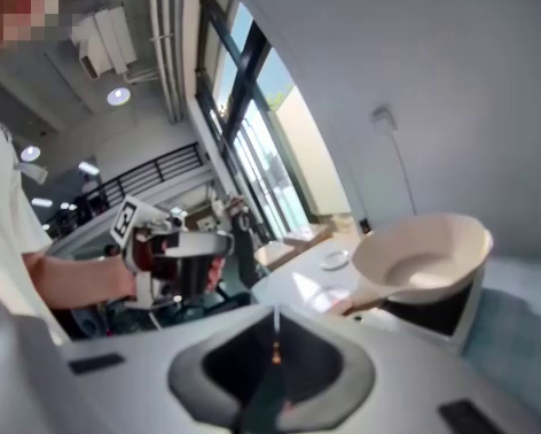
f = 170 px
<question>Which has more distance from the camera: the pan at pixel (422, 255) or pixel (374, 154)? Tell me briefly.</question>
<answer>Pixel (374, 154).</answer>
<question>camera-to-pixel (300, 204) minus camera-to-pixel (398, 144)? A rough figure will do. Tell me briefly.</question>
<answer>by 135 centimetres</answer>
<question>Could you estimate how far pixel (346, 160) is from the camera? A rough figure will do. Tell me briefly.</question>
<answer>I'd estimate 88 centimetres.</answer>
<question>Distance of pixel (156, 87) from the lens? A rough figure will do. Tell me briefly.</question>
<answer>Depth: 420 centimetres.</answer>
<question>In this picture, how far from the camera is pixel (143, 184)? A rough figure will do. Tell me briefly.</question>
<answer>Roughly 470 centimetres.</answer>
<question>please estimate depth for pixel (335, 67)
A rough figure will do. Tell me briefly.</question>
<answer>About 67 centimetres from the camera.</answer>
